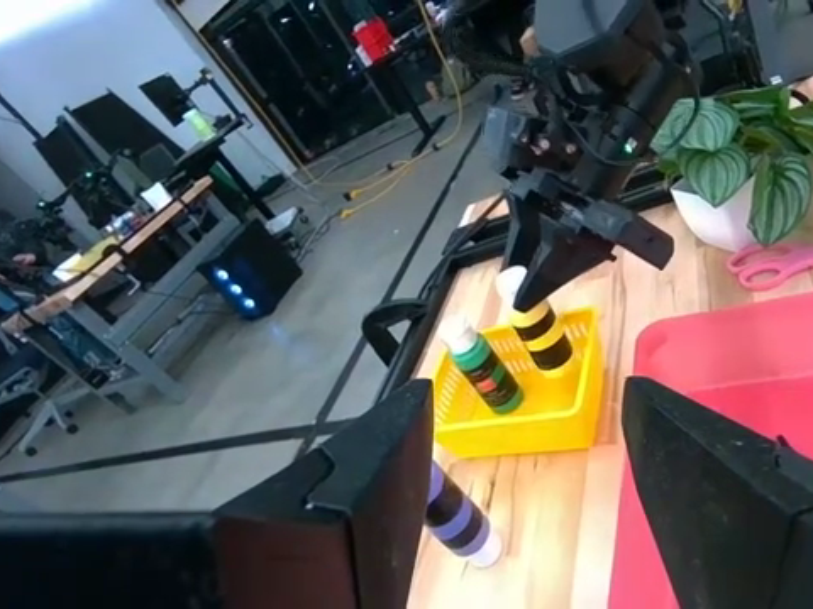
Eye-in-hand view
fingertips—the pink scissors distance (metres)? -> 0.426
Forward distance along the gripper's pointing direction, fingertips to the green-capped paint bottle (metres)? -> 0.320
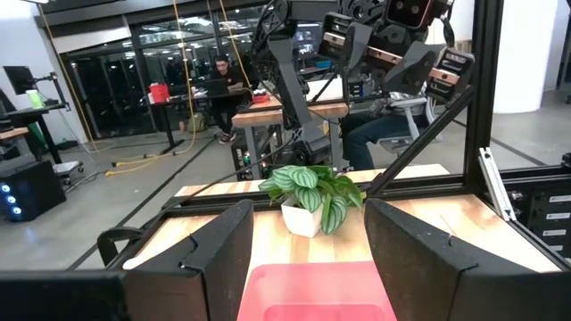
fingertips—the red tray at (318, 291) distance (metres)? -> 0.346
